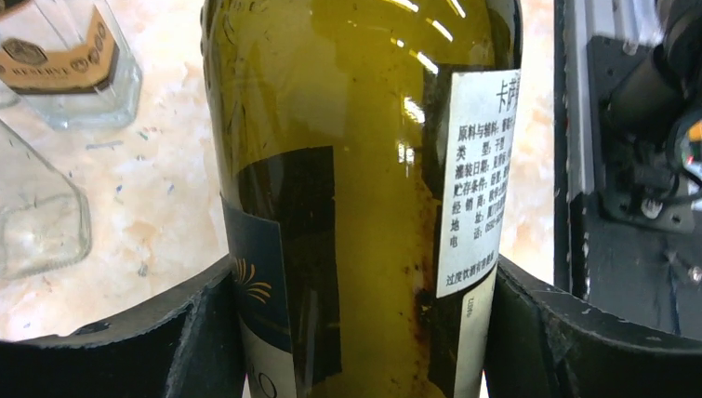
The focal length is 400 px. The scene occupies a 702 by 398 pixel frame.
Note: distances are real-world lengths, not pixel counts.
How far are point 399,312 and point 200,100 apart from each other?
11.24 inches

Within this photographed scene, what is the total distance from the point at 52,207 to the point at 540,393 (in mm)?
303

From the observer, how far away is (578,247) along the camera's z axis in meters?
0.28

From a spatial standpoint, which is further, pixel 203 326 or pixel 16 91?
pixel 16 91

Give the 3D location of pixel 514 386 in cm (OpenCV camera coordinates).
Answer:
(4.1, 4.7, 9.9)

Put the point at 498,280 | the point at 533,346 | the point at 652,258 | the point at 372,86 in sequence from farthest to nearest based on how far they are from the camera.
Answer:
the point at 652,258, the point at 498,280, the point at 533,346, the point at 372,86

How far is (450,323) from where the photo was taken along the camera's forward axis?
0.09 meters

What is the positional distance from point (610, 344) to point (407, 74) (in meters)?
0.05

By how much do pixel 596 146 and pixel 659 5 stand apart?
0.11 meters

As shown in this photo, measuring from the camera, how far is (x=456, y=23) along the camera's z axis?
0.07 metres

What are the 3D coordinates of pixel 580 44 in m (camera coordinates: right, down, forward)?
(0.222, -0.149, 0.377)

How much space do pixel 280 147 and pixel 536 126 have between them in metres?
0.31

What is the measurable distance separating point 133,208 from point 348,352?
0.24 metres

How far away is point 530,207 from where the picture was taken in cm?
29.6

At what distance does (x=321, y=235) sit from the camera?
0.248 feet

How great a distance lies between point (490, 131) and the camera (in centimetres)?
7.6

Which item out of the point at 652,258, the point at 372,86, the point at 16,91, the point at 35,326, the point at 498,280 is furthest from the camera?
the point at 652,258

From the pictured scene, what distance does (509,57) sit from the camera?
0.08m

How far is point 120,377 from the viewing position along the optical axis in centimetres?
6.2

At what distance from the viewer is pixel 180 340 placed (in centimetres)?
8.1

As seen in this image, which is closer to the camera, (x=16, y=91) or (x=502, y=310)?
(x=502, y=310)

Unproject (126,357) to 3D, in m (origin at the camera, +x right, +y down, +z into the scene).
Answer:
(-0.035, 0.025, 0.063)

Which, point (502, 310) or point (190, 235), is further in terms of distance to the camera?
point (190, 235)
